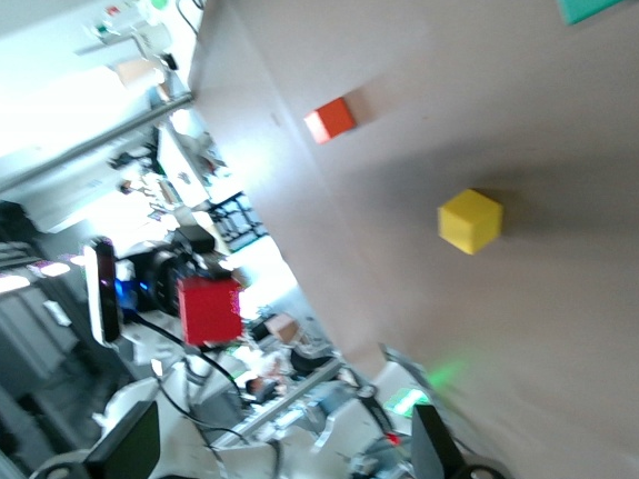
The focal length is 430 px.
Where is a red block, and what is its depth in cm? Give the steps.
Position in the image: (331, 119)
Edges: (311, 130), (349, 111)
Apparent size = √((349 - 311)² + (130 - 111)²) = 42 px
True size ≈ 6.5 cm
Depth = focal length × true size / apparent size = 430 × 6.5 / 42 = 66.5 cm
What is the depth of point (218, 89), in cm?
118.6
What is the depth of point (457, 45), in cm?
42.4
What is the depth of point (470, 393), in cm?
86.1
